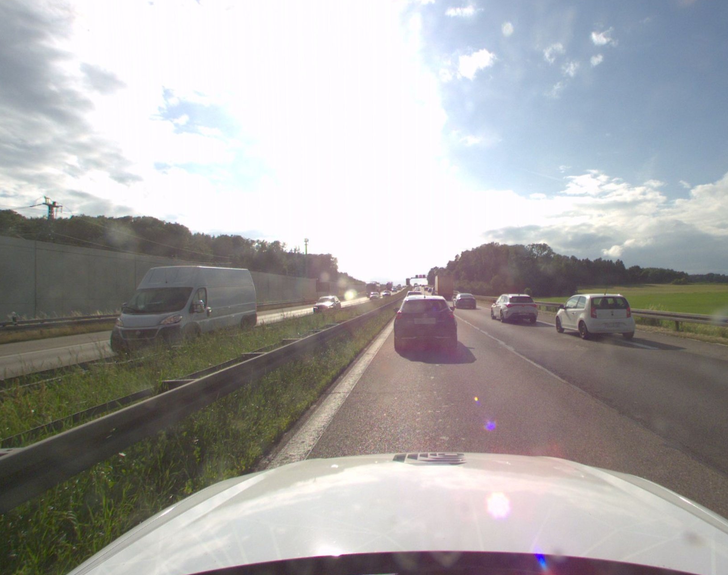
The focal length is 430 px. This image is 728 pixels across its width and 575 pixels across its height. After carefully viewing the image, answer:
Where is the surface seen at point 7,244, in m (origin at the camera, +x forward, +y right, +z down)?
(30.00, -21.39, -2.61)

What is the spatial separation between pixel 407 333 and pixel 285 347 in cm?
401

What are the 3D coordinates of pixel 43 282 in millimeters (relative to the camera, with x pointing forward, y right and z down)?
(32304, -20934, -342)

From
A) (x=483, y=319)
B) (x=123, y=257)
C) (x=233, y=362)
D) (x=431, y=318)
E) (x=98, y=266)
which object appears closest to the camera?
(x=233, y=362)

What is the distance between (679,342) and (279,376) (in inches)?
460

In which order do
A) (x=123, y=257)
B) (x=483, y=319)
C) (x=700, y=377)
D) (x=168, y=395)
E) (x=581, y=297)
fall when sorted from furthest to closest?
(x=123, y=257), (x=483, y=319), (x=581, y=297), (x=700, y=377), (x=168, y=395)

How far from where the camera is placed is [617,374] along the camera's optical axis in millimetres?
7377

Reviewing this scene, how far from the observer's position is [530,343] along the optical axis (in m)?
12.1

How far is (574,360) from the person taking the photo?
8.88m

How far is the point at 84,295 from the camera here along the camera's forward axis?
35924mm

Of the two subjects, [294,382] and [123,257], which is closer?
[294,382]

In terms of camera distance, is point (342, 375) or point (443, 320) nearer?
point (342, 375)

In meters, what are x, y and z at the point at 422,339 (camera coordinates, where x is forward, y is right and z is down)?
(11.36, 1.62, 1.34)

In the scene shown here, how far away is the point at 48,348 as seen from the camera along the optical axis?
18.2m

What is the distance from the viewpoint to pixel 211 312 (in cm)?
1505

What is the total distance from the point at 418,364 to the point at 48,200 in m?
67.0

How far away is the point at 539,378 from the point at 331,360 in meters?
4.18

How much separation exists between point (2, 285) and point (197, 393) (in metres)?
31.9

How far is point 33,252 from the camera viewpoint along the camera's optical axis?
31.6 m

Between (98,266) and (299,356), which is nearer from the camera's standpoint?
(299,356)

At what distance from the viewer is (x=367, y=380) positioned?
7847 mm

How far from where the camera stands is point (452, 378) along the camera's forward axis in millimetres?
7587

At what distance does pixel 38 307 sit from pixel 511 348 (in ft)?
106
